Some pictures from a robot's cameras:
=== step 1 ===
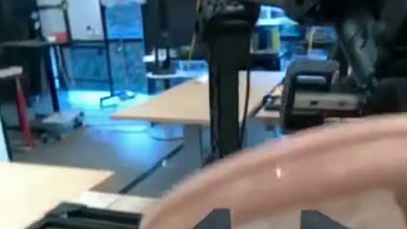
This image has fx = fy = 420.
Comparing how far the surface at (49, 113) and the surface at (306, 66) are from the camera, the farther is the surface at (49, 113).
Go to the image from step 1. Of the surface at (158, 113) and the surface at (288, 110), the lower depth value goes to the surface at (288, 110).
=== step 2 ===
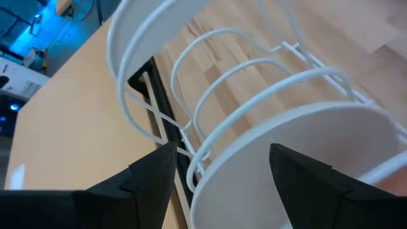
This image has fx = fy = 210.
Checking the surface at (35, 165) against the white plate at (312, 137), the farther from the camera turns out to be the surface at (35, 165).
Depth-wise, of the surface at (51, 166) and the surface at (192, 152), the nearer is the surface at (192, 152).
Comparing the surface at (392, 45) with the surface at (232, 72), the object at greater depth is the surface at (232, 72).
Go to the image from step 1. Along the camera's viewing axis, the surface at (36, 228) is 84.1 cm out.
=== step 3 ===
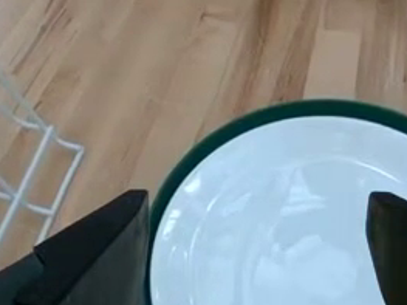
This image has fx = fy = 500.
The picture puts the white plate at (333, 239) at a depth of 36.1 cm.
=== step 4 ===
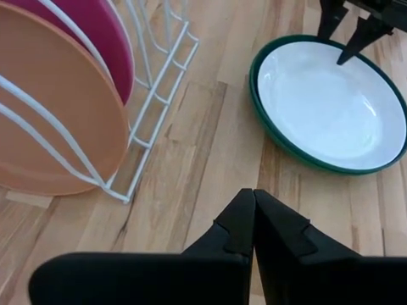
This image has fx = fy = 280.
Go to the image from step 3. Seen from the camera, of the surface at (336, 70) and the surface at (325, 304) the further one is the surface at (336, 70).
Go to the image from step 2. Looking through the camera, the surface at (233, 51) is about 40.4 cm away.
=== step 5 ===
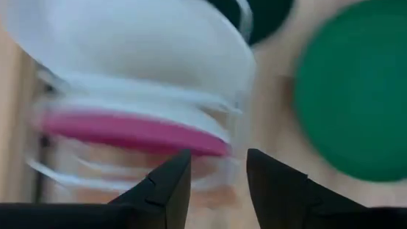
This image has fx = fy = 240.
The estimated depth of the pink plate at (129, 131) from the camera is 16.7 cm.
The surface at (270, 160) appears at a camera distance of 9.0 cm.
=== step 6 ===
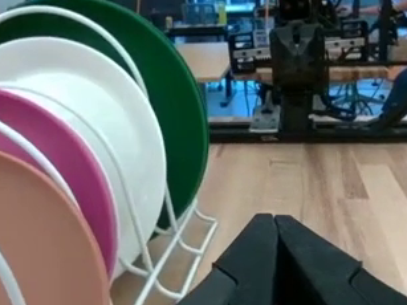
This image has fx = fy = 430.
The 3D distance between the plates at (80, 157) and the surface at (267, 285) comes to 24.0 cm.
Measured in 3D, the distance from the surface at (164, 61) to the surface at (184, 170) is 10.9 cm.
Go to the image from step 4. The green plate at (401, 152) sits 35.8 cm from the camera.
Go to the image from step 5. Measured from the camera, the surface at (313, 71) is 34.7 cm away.
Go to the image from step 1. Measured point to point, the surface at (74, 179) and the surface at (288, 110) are 100.0 cm apart.
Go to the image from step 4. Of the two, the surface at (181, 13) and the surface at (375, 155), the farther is the surface at (181, 13).
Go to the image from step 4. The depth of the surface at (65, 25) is 22.9 cm.
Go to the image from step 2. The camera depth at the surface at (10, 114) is 250.8 cm.
